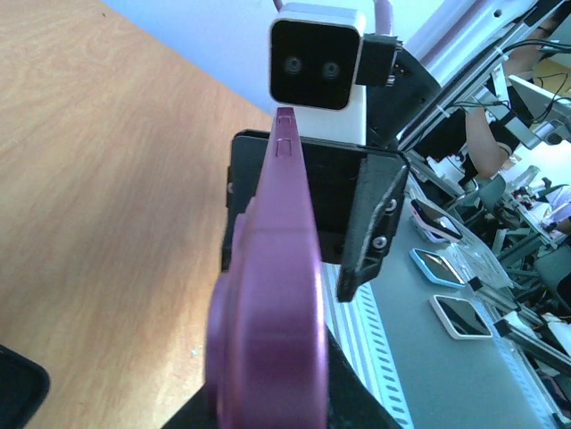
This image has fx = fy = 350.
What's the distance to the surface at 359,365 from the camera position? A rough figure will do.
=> 37 cm
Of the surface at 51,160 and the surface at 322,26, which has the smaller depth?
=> the surface at 322,26
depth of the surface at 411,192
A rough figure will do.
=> 101 cm
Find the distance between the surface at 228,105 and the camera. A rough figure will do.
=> 65 cm
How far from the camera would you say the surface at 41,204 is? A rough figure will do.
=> 28 cm
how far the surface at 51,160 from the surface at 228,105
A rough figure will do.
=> 39 cm
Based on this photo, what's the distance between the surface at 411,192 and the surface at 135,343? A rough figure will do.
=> 91 cm
